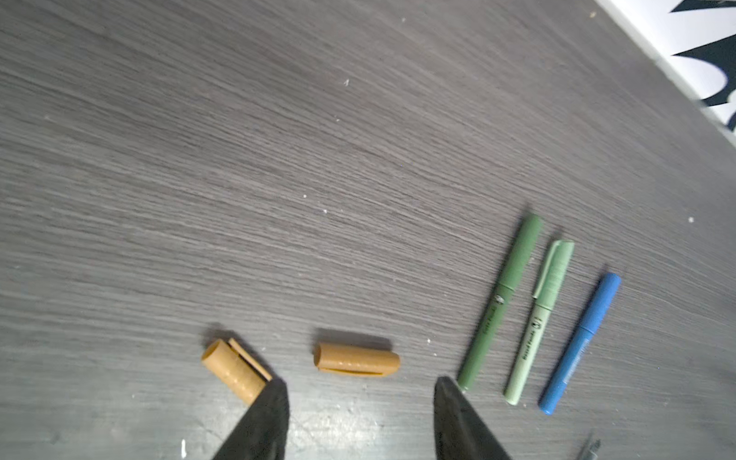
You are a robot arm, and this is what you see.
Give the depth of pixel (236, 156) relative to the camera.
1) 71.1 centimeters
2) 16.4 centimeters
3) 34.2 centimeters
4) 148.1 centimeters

2

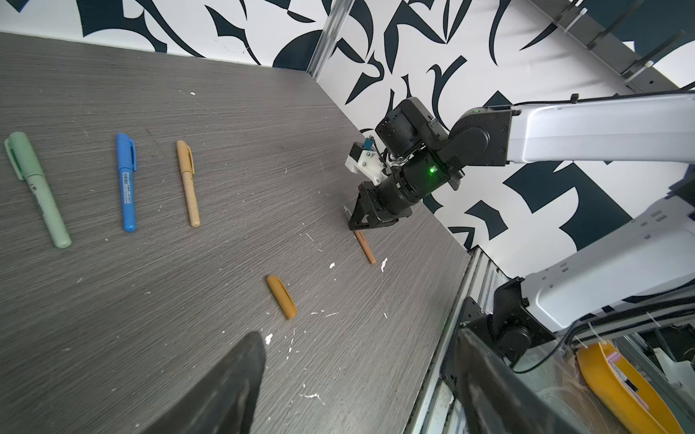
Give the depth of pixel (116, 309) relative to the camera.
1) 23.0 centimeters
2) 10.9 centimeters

1

